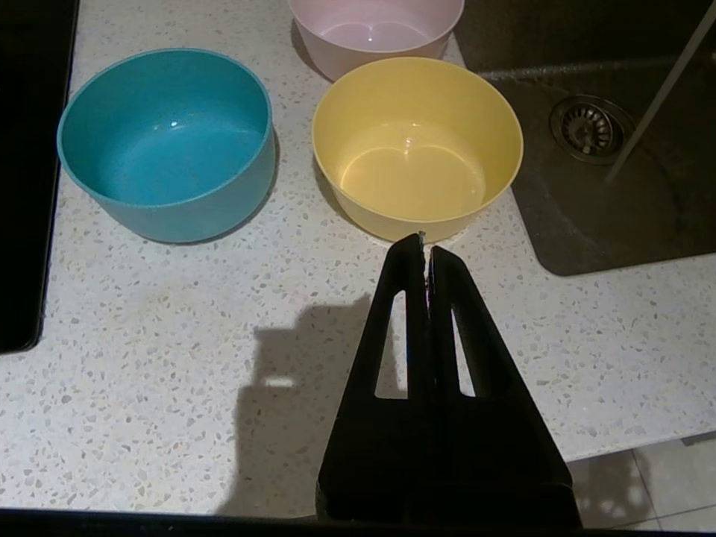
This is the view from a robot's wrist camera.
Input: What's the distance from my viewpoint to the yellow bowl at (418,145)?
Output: 338mm
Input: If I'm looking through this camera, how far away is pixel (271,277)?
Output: 301mm
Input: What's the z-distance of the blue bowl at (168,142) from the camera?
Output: 333mm
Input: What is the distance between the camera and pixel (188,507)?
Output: 242mm
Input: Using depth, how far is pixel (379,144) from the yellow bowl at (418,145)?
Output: 27mm
